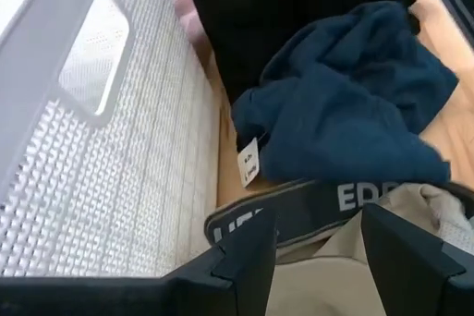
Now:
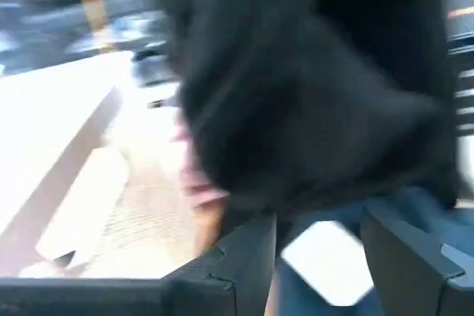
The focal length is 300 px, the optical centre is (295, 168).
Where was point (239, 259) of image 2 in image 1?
on the gripper
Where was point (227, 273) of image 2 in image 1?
on the gripper
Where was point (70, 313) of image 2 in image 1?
on the gripper
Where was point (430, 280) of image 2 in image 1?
on the gripper
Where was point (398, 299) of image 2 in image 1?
on the gripper
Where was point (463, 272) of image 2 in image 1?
on the gripper
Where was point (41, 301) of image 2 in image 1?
on the gripper
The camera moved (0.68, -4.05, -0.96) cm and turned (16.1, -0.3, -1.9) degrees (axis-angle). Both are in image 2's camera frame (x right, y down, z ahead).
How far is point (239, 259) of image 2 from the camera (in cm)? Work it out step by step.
In image 1: it moves with the camera, so can't triangulate
Depth ≈ 6.5 cm
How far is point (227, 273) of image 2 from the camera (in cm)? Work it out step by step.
In image 1: it moves with the camera, so can't triangulate
Depth ≈ 5.9 cm
